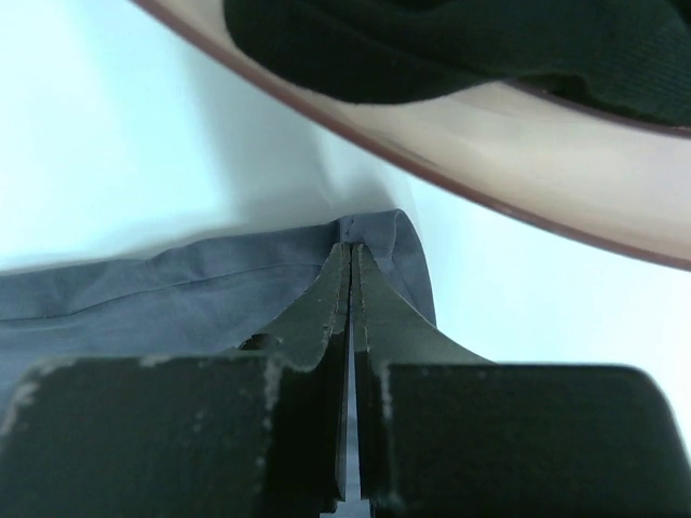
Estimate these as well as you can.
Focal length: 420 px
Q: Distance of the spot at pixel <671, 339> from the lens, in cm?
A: 21.2
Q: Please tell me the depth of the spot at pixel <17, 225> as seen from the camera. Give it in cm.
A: 18.0
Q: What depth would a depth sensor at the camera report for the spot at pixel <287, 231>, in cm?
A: 18.5
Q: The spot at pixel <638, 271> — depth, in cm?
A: 20.5
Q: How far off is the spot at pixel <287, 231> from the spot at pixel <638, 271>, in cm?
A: 17.8
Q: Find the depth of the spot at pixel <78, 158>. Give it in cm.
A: 17.9
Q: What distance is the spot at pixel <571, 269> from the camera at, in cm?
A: 20.2
